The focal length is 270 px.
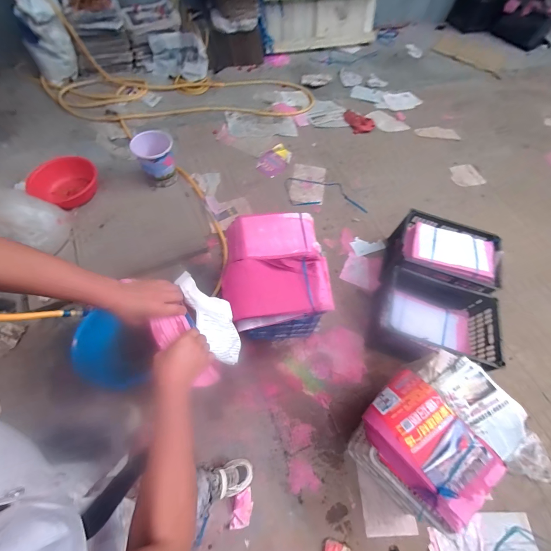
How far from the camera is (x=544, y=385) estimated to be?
4.216 feet

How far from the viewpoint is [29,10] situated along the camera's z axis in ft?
5.362

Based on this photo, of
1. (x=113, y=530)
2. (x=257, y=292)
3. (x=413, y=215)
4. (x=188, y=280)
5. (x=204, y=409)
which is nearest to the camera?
(x=113, y=530)

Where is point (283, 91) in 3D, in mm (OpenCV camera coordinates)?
(66, -1540, 2234)

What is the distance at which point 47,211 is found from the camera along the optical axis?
1.299 metres

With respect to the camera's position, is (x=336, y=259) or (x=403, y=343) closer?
(x=403, y=343)

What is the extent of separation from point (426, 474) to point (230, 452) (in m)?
0.695

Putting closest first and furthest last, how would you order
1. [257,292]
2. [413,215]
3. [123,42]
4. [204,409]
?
[257,292] → [204,409] → [413,215] → [123,42]

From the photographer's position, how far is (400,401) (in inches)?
35.14

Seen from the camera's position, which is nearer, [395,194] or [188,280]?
[188,280]

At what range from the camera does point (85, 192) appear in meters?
1.557

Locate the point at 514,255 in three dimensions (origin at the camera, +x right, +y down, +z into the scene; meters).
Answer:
(1.445, -0.124, 1.612)

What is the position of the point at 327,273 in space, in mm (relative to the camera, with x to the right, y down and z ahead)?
(213, -7, 1099)

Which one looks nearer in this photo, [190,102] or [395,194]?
[395,194]

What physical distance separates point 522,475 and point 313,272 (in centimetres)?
122.4

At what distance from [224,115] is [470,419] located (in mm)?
2340

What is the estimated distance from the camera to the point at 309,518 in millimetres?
1012

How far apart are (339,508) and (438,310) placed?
0.923 meters

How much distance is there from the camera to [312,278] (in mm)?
1032

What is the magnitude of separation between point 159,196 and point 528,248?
2.304m

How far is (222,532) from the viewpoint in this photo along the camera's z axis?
0.971 metres

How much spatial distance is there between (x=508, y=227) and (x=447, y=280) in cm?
86.8

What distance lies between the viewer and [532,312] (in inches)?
56.62
